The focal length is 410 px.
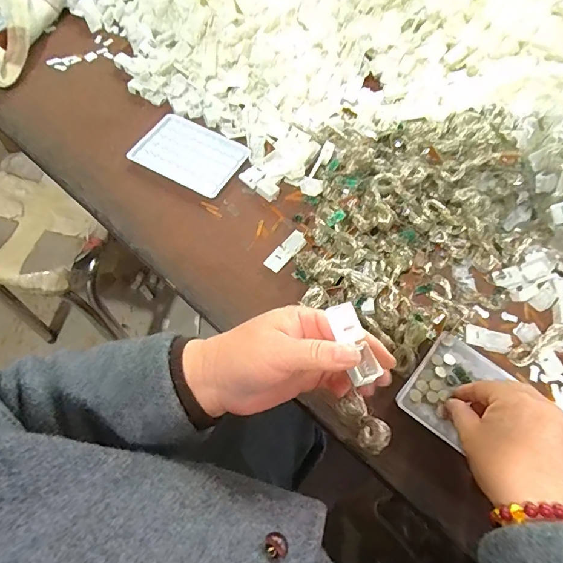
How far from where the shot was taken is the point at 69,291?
77.3 centimetres

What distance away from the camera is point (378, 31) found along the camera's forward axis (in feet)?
2.05

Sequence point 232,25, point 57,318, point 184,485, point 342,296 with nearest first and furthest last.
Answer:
point 184,485 < point 342,296 < point 232,25 < point 57,318

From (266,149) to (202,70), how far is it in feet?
0.53

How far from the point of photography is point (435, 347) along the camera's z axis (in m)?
0.41

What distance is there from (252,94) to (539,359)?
475mm

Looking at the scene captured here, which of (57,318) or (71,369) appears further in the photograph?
(57,318)

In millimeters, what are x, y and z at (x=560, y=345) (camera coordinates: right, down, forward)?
(281, 65, 421)

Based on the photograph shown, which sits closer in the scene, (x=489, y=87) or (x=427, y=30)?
(x=489, y=87)

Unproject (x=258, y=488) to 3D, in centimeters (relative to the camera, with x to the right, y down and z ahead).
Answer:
(-1.7, 14.6, 29.0)

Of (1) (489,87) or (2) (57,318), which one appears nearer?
(1) (489,87)

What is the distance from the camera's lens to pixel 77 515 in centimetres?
22.0

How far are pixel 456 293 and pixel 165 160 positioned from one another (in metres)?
0.39

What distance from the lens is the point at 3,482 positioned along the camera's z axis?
207 mm

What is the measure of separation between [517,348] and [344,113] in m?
0.35

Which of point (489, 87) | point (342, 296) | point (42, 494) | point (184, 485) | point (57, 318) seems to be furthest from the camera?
point (57, 318)

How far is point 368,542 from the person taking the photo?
0.99 metres

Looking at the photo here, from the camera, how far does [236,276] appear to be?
1.502ft

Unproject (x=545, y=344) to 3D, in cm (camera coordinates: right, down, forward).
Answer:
(26.4, 6.3, 41.7)

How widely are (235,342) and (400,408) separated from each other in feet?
0.61

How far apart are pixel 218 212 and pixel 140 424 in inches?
10.92

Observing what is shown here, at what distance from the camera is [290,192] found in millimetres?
525

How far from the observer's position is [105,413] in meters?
0.30
